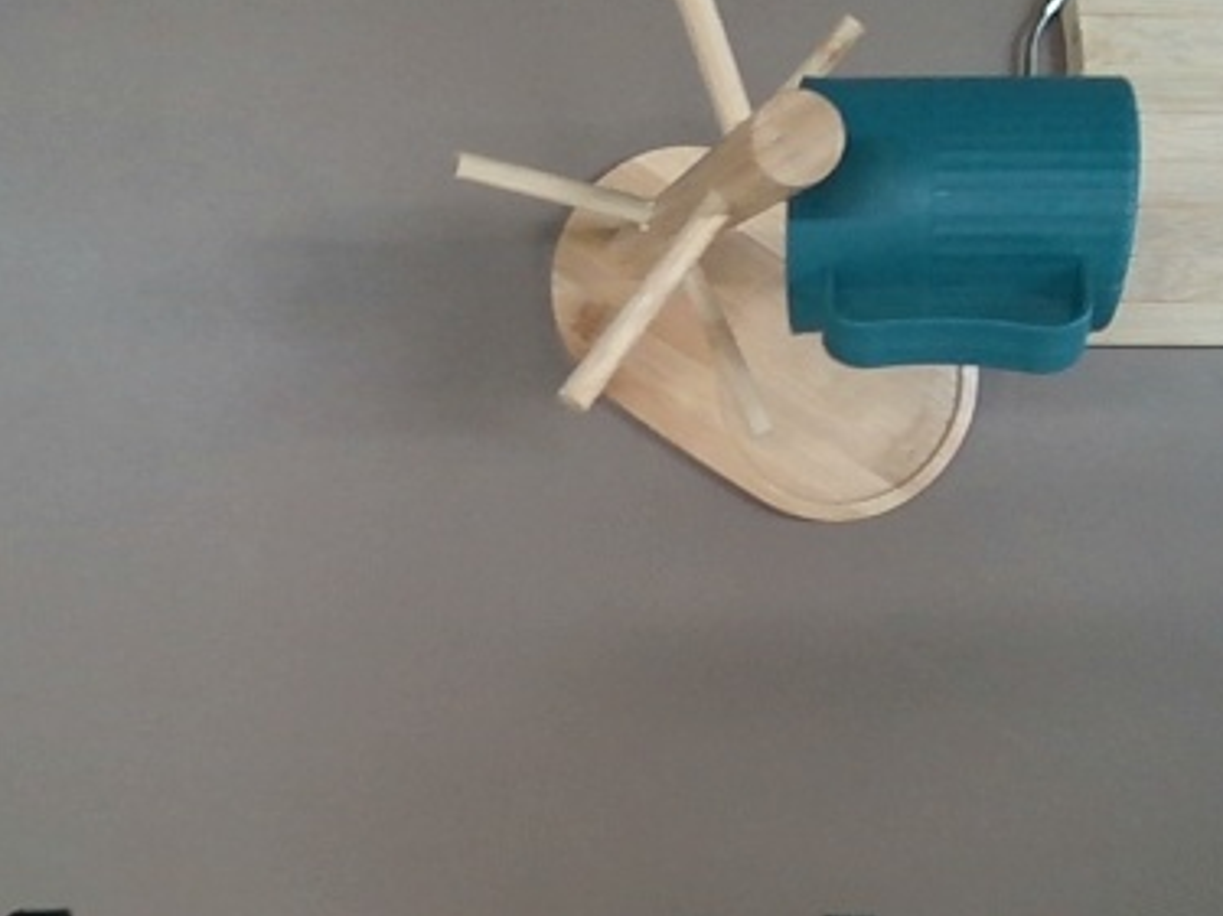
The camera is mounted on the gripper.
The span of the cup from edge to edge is 9.4 cm.
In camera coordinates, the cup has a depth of 35.4 cm.
